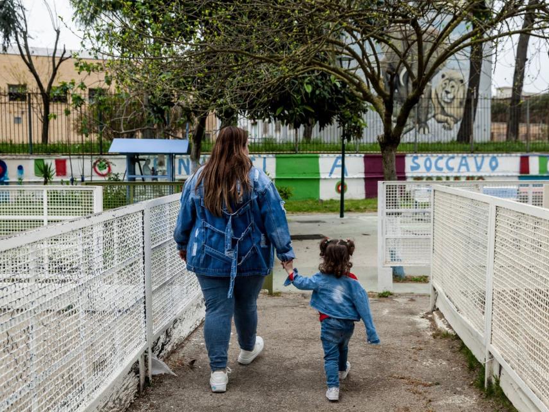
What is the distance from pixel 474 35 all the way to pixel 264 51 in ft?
9.74

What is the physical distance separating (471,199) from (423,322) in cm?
184

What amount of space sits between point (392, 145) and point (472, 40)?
184 centimetres

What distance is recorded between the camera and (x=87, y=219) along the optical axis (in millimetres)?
3432

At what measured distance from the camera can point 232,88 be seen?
9395mm

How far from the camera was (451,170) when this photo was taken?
21.4m

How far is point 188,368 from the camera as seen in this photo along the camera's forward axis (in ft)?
16.0

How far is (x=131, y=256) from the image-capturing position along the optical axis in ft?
13.7

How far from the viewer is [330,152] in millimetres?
20473

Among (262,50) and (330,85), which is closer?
(262,50)

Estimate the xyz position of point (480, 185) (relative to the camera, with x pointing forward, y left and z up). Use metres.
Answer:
(7.57, -2.43, 0.24)

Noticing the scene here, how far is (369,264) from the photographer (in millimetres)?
9866

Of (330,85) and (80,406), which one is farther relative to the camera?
(330,85)

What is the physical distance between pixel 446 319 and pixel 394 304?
1.27m

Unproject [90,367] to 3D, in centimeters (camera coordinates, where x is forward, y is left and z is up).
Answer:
(339, 97, -85)

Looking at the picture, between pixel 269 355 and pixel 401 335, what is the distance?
1.37m

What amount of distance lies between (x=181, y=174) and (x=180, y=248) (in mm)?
15445

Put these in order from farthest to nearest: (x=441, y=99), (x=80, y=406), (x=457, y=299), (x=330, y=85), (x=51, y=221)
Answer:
(x=441, y=99) → (x=330, y=85) → (x=51, y=221) → (x=457, y=299) → (x=80, y=406)

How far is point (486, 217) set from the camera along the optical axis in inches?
178

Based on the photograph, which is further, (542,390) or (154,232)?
(154,232)

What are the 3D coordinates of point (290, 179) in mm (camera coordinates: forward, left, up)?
(20185, -506, 839)

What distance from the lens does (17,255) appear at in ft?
8.63

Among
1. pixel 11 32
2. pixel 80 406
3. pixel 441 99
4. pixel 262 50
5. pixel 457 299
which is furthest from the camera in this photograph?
pixel 441 99
